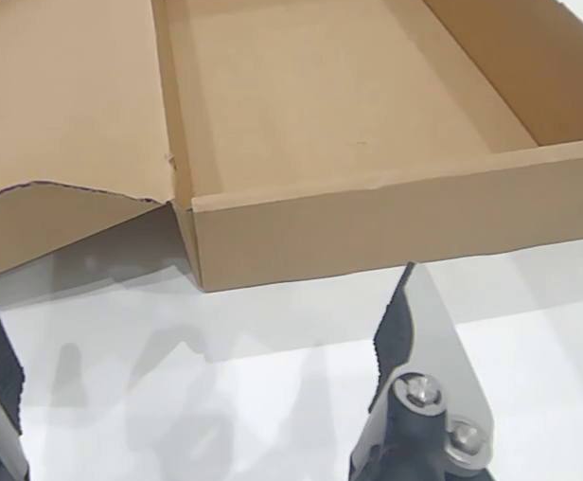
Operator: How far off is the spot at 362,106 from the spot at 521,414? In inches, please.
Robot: 7.7 in.
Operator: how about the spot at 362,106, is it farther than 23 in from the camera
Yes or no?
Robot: No.
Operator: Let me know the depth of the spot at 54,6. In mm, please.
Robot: 298 mm.
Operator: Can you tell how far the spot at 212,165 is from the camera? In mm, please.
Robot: 278 mm.
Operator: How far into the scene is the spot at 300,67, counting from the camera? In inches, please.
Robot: 13.2 in.
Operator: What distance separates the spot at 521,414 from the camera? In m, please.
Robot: 0.214 m.
